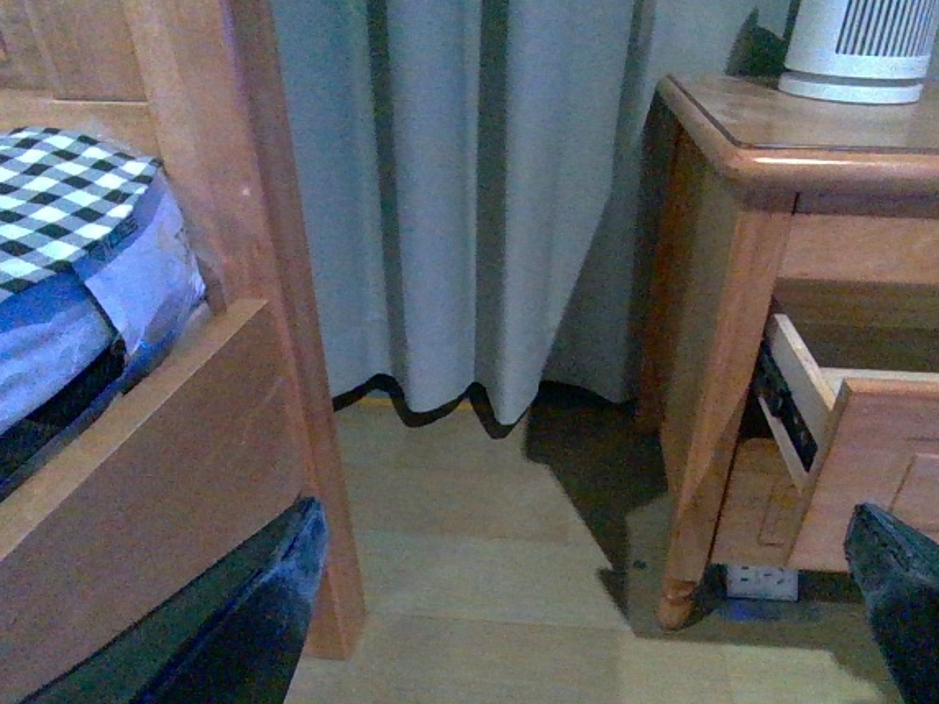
| the nightstand @ (721, 314) lateral position vs fingertips | 144 millimetres right |
| the nightstand @ (721, 314) along-axis offset from the jaw tips | 390 millimetres |
